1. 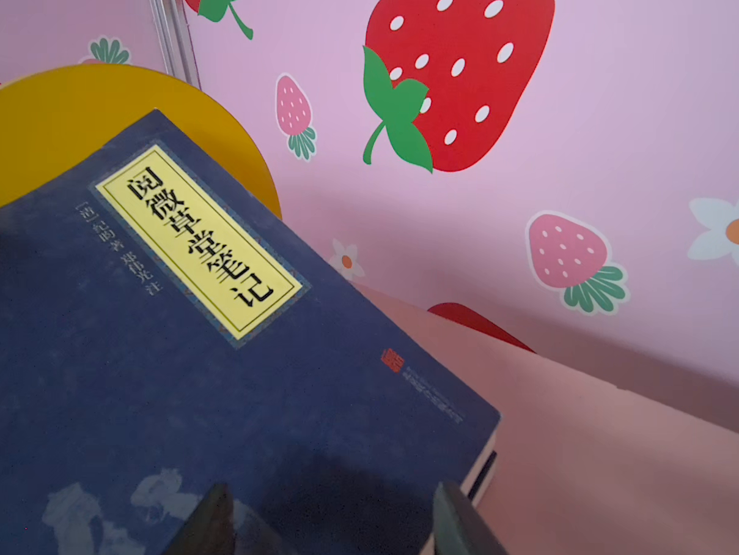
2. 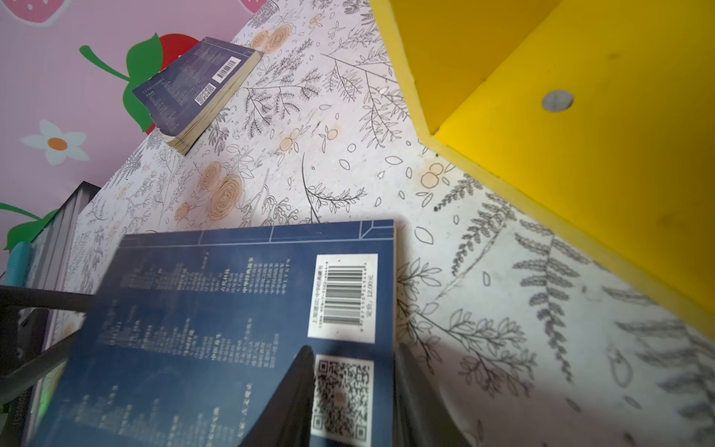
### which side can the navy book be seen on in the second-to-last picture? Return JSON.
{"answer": "left"}

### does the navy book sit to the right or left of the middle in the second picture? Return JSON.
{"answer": "left"}

